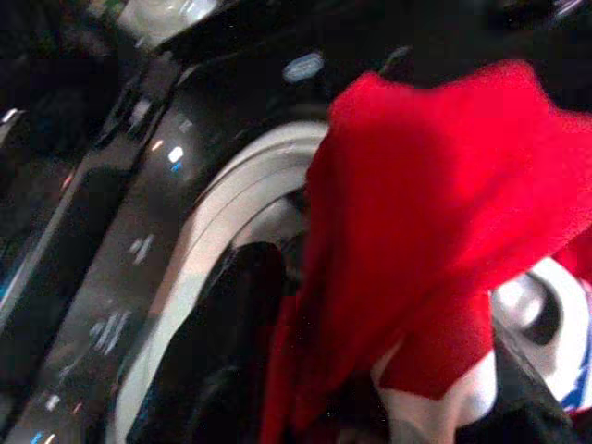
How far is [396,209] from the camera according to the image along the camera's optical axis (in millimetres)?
63

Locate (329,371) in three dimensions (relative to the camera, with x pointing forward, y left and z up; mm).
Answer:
(68, -5, -27)

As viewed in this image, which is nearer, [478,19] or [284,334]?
[284,334]

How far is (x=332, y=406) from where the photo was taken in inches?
2.62

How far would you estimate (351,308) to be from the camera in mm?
65

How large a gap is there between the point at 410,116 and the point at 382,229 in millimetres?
22

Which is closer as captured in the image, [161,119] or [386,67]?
[386,67]

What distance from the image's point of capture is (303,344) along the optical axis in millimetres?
76

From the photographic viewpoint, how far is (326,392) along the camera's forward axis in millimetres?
68

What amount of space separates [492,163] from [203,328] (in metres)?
0.056

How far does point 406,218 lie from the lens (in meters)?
0.062

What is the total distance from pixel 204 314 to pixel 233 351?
11 mm

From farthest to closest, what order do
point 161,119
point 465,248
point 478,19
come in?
point 161,119 → point 478,19 → point 465,248

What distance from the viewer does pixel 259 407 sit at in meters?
0.062

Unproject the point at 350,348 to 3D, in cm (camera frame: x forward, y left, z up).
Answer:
(6.4, -0.9, -2.1)

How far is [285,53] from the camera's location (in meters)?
0.346

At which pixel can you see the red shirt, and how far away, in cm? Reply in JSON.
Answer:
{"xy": [416, 240], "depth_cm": 6.0}

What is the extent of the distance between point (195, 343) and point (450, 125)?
0.189 ft
